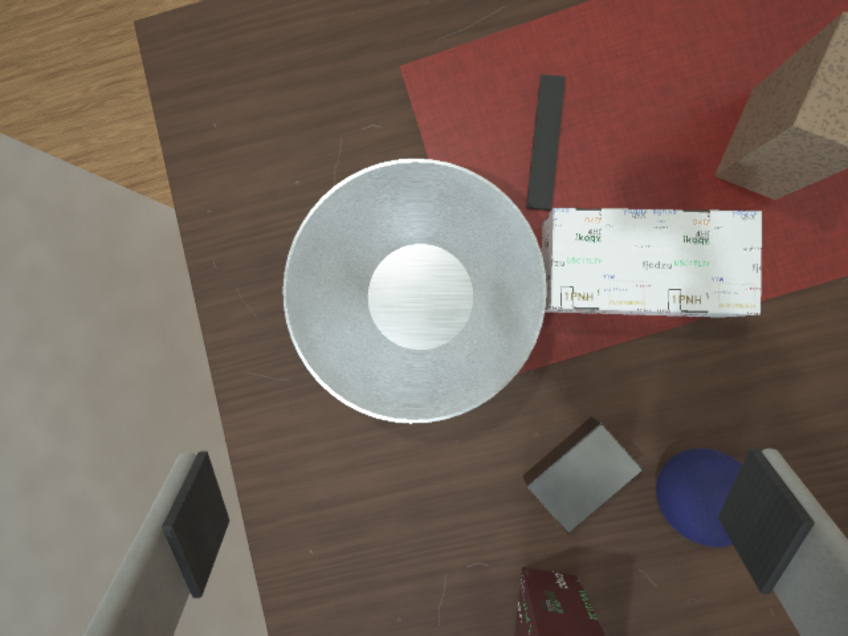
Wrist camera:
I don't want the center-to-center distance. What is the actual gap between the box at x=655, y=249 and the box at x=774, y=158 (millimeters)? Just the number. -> 29
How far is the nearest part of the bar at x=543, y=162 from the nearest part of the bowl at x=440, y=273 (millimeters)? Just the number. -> 41
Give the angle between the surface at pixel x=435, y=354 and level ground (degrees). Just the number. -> 45
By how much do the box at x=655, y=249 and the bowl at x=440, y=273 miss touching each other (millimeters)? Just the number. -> 8
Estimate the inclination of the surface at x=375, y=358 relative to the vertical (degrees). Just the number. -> 41
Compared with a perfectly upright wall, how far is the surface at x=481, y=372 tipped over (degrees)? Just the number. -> 34
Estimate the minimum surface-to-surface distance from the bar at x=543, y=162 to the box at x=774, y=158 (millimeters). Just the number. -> 105
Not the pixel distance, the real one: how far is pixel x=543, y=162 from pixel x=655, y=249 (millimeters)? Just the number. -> 98
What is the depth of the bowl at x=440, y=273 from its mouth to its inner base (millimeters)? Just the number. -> 55
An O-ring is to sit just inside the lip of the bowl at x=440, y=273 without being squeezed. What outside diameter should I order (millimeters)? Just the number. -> 152
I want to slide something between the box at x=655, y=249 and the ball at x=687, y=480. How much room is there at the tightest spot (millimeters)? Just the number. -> 82
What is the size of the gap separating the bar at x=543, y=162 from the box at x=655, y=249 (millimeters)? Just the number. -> 9
